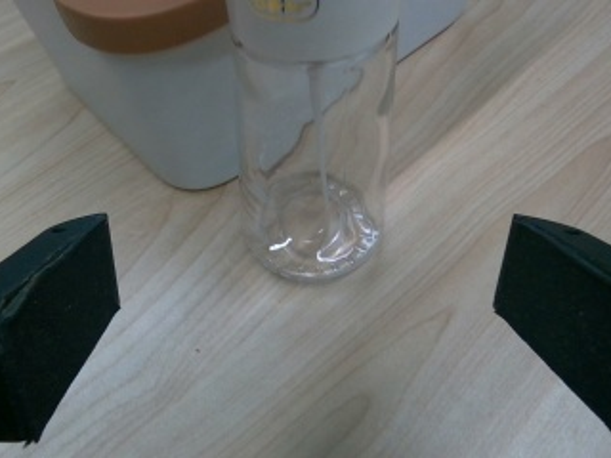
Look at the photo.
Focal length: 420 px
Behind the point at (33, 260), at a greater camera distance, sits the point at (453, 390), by 8.7 cm.
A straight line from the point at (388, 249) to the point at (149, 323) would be 10.9 cm long.
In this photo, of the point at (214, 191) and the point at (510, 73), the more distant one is the point at (510, 73).
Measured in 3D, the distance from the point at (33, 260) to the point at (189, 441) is 10.5 cm.
